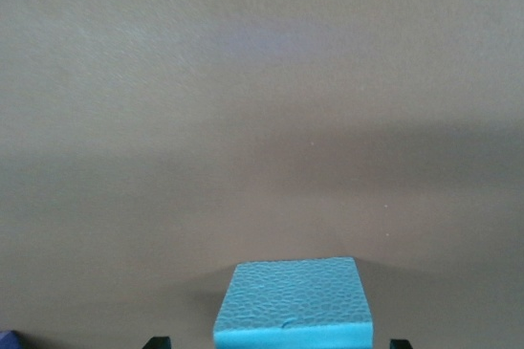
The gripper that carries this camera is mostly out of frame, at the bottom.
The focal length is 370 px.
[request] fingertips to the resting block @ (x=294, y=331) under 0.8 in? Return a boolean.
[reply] False
